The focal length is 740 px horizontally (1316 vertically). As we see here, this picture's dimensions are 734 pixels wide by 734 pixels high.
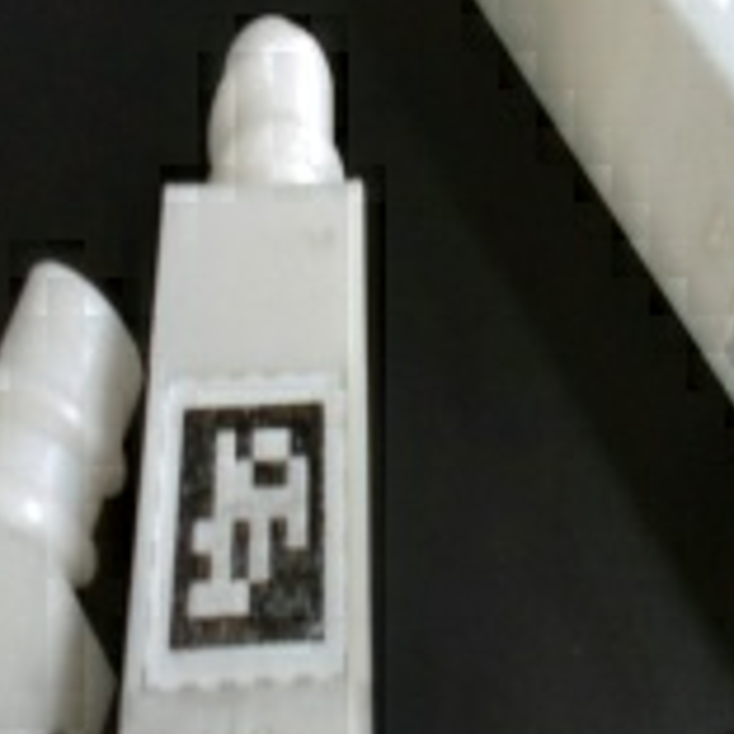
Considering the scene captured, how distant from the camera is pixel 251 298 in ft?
0.350

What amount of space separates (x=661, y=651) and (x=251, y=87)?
0.282 ft

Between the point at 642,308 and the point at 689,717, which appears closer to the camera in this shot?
the point at 689,717

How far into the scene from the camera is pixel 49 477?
0.105 meters

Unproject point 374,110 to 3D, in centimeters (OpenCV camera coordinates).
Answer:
(0.1, -3.0, 15.7)

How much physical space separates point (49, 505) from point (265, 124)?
4.8cm

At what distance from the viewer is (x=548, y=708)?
0.389ft

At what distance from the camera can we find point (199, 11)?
6.55 inches

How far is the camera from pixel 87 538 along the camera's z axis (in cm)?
10.9

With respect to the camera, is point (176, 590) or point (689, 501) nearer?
point (176, 590)

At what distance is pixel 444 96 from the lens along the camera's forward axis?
0.159m

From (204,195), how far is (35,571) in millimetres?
39

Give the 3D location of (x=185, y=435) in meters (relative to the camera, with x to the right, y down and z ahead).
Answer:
(-0.024, 0.005, 0.100)

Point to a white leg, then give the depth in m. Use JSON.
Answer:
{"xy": [247, 515], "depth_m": 0.096}

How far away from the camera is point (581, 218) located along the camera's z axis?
0.488ft

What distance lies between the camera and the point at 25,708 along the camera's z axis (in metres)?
0.093

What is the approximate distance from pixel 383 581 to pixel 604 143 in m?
0.065

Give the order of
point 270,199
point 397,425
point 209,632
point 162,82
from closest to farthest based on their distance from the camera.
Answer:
point 209,632, point 270,199, point 397,425, point 162,82
